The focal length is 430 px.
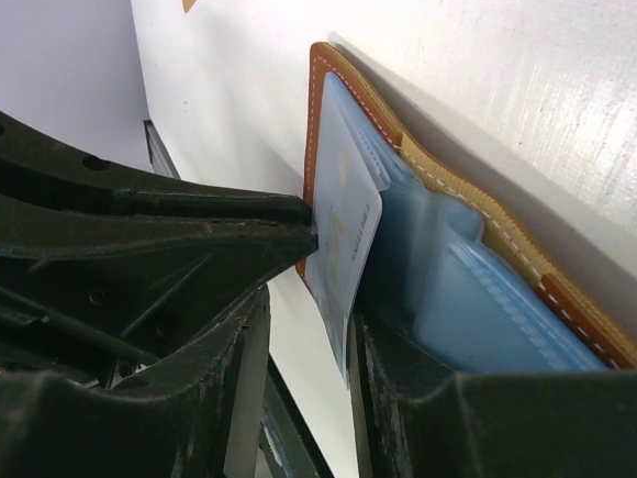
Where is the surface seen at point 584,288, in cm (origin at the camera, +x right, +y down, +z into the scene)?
(4.9, 0.9, 7.8)

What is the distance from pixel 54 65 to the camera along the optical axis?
1.816ft

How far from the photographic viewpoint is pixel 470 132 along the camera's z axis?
0.307 feet

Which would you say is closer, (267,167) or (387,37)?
(387,37)

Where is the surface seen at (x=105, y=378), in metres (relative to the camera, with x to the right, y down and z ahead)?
(-0.082, 0.054, 0.166)

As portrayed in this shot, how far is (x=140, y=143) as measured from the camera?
668 millimetres

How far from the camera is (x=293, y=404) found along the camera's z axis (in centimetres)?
29.0

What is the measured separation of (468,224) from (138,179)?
120mm

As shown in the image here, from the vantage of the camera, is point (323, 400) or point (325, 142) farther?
point (323, 400)

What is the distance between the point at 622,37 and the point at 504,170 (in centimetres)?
3.0

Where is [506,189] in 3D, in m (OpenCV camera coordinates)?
(0.039, -0.010, 0.088)

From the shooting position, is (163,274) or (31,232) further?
(163,274)

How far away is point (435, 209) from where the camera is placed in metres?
0.096

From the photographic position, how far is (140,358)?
165 mm

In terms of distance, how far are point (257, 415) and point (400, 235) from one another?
0.205 ft

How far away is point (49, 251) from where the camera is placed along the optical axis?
0.129m

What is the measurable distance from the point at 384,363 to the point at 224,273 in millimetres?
89

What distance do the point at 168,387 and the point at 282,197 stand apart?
103 millimetres

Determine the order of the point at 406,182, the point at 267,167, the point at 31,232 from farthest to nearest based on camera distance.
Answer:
the point at 267,167 → the point at 31,232 → the point at 406,182

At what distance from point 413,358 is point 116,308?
11.9 centimetres

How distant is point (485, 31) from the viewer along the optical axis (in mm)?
84

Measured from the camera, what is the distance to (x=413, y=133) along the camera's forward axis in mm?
111

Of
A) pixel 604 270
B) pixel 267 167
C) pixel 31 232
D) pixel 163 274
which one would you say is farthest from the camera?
pixel 267 167
